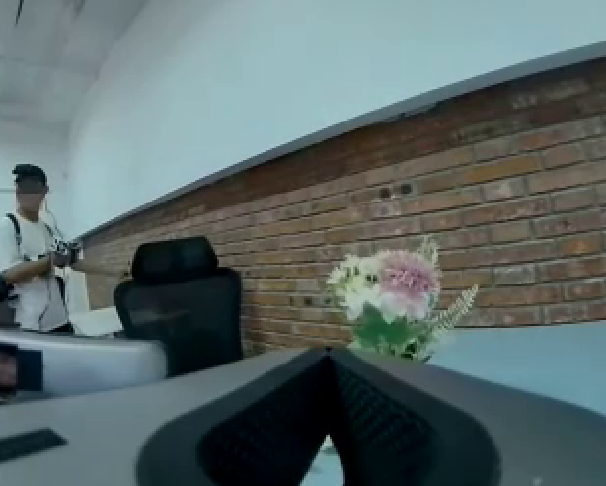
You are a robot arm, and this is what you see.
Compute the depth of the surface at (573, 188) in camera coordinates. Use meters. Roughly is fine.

0.57 m

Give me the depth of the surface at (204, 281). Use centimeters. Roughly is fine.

125 cm

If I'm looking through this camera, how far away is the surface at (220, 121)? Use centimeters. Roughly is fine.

122 cm

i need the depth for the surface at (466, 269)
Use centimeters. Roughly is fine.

78 cm

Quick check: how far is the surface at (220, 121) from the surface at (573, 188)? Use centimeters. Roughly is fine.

130 cm

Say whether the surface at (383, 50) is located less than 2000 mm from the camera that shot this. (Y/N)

Y

